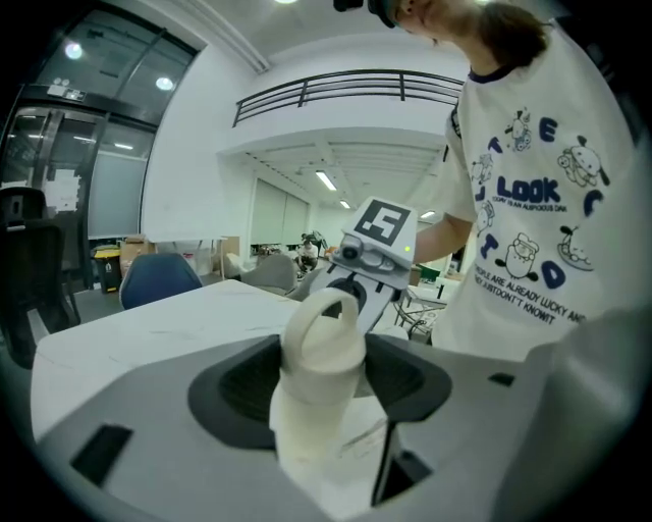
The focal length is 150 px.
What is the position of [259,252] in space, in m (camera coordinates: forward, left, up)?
(3.966, 1.734, 0.211)

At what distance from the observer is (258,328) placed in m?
0.343

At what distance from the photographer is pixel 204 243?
228.2 centimetres

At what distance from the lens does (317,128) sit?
5.385 ft

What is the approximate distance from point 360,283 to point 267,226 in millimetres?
4544

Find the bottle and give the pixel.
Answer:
(323, 335)

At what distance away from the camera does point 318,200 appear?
19.168ft

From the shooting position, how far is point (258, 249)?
4.069 meters

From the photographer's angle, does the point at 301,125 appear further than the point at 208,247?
No

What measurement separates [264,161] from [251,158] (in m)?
0.367

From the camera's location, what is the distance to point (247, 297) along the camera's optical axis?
1.611 ft

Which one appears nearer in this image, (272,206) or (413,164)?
(413,164)

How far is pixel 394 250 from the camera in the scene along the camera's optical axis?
0.152 metres

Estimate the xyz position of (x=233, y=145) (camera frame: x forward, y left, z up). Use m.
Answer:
(2.094, 1.574, 2.022)

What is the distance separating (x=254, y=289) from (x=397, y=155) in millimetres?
3115

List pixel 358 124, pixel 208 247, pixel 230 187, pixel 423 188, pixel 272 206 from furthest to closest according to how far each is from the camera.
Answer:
pixel 272 206 > pixel 423 188 > pixel 230 187 > pixel 208 247 > pixel 358 124

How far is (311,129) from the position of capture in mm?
1668

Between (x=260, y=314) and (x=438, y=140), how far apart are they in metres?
2.424
